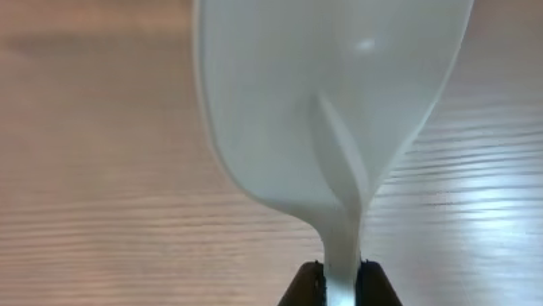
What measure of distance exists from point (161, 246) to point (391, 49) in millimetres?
130

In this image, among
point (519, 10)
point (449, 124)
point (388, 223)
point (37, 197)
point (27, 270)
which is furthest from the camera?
point (27, 270)

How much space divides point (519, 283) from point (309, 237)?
0.090 m

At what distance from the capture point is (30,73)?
16.9 cm

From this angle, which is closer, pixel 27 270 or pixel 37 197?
pixel 37 197

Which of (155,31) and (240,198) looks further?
(240,198)

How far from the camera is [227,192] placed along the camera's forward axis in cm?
17.8

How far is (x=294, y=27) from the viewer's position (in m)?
0.132

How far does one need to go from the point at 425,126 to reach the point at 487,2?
0.045 metres

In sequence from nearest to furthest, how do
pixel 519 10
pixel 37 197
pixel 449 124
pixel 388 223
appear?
pixel 519 10 → pixel 449 124 → pixel 388 223 → pixel 37 197

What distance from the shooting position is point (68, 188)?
0.634 ft

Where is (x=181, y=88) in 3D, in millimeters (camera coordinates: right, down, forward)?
(-31, -23, 159)

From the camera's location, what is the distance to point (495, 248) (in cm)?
16.6

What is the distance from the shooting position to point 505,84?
0.132 metres

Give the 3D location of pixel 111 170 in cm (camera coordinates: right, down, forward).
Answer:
(-6.2, 0.7, 18.4)

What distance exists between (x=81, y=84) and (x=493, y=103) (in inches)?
5.69

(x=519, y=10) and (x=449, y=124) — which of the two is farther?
(x=449, y=124)

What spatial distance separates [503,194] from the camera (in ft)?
0.501

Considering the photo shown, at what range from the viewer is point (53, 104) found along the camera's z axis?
0.569ft

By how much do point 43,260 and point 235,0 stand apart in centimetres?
15.8

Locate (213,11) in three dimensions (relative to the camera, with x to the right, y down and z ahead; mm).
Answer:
(-18, -44, 138)

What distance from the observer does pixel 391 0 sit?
0.123 meters

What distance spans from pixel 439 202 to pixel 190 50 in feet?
0.347
